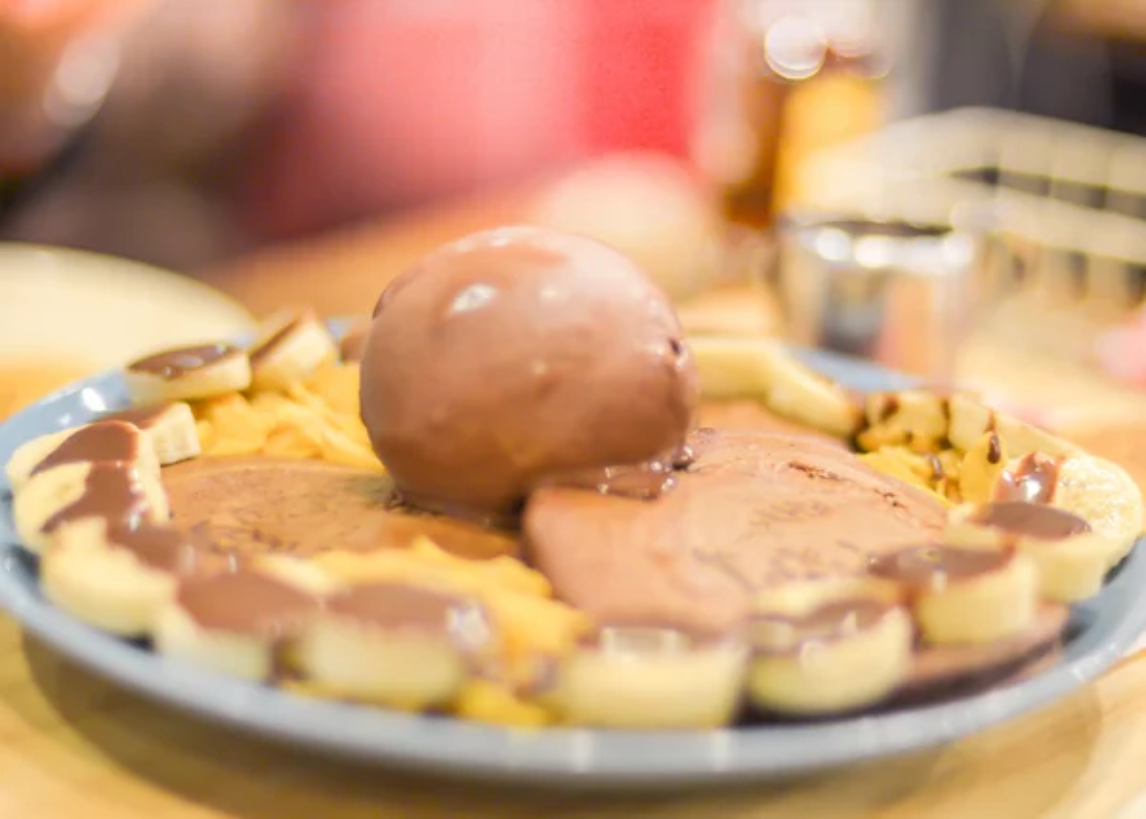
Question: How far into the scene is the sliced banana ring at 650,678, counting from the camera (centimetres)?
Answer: approx. 31.2 cm

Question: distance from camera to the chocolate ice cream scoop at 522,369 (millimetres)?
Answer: approx. 374 mm

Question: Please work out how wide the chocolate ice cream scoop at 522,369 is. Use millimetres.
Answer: approx. 62 mm

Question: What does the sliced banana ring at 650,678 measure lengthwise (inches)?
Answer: approx. 1.2 in

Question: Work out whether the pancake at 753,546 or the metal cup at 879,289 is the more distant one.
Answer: the metal cup

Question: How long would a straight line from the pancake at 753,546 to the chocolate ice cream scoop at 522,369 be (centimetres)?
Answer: approx. 5.4 cm

